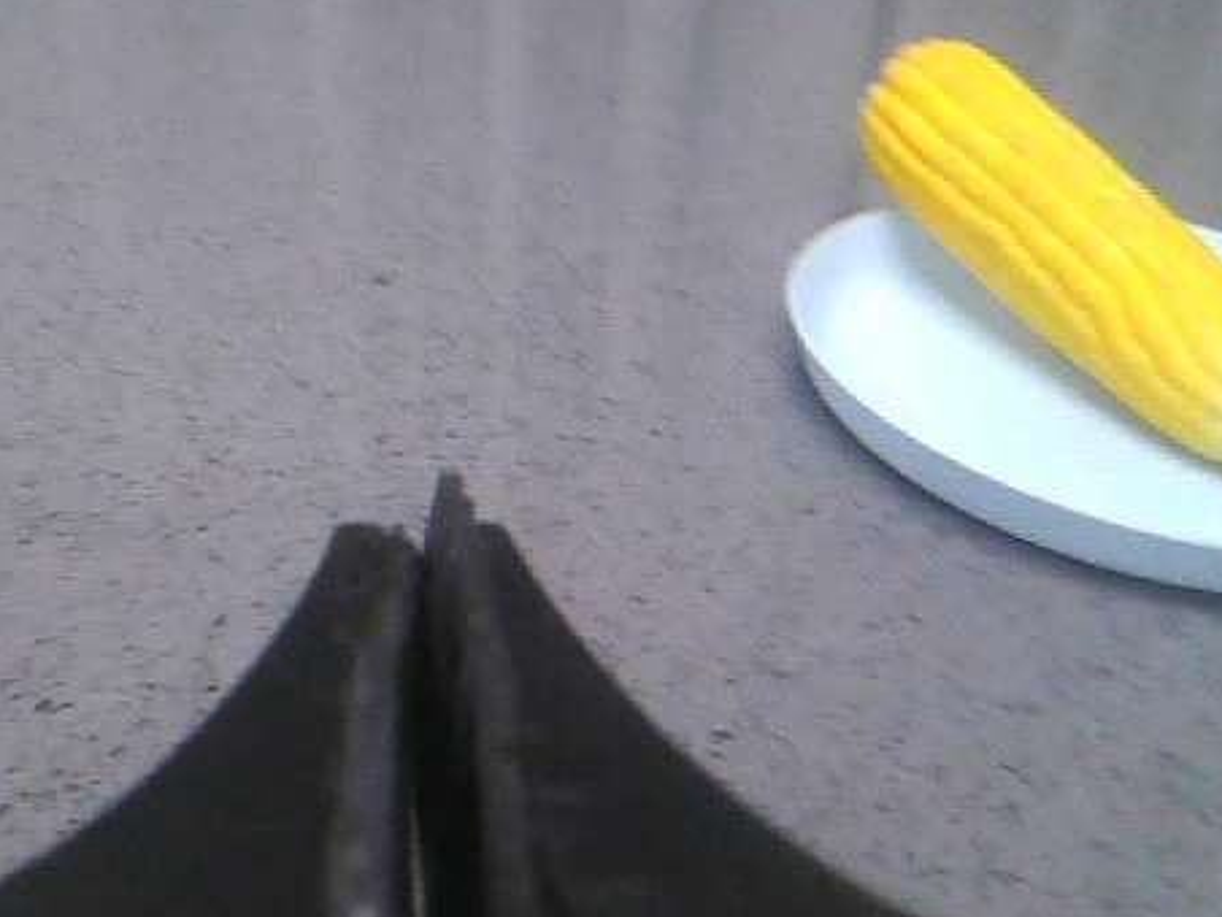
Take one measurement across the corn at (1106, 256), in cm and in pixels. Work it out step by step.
Real size ≈ 4.7 cm
Edges: (1038, 332), (1158, 200)
Apparent size = √((1158 - 1038)² + (332 - 200)²) = 178 px
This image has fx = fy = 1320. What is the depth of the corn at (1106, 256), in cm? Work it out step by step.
Distance = focal length × real size / apparent size = 1320 × 4.7 / 178 = 34.9 cm
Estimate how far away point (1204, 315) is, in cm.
34.4
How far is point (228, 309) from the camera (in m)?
0.41
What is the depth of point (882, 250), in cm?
42.8
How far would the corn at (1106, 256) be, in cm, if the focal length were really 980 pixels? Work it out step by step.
Distance = focal length × real size / apparent size = 980 × 4.7 / 178 = 25.9 cm
